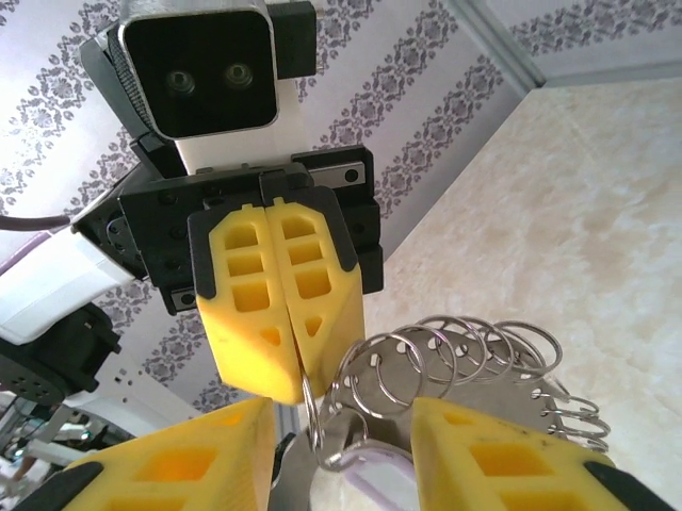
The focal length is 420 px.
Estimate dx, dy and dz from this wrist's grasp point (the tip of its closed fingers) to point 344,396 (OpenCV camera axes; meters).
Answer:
(0.000, 0.004, 0.028)

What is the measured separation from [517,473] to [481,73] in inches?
33.12

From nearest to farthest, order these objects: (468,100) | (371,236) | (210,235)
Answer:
(210,235) → (371,236) → (468,100)

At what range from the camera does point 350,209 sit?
0.603 ft

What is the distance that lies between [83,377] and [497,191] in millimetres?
598

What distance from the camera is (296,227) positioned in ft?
0.474

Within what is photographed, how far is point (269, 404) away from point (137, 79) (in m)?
0.101

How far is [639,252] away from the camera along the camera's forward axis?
1.301 feet

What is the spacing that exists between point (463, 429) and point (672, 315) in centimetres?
36.7

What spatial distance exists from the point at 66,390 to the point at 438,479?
0.444m

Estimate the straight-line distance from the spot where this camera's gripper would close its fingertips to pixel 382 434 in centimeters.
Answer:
3.0

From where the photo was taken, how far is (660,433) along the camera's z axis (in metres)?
0.301

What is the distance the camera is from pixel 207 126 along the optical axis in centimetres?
14.2

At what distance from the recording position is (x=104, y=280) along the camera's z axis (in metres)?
0.299

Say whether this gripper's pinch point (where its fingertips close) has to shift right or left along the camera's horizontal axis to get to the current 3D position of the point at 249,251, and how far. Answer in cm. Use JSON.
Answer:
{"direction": "left", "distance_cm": 3.0}

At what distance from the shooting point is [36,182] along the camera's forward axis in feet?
2.286

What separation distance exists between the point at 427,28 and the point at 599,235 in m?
0.498

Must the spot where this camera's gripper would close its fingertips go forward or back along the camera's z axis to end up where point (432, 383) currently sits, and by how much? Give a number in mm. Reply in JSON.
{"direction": "forward", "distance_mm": 35}

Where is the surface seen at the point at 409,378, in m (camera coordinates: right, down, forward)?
(0.021, 0.036, 0.129)

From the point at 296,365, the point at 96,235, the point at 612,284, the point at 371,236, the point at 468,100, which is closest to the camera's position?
the point at 296,365

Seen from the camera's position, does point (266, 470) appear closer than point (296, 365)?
Yes

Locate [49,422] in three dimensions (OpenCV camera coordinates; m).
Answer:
(-0.656, 0.365, 0.932)

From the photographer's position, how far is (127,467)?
6.4 cm

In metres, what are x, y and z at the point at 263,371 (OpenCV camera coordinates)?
(-0.022, 0.031, 0.117)

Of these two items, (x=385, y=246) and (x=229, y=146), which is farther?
(x=385, y=246)

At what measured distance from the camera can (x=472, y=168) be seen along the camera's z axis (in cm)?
75.9
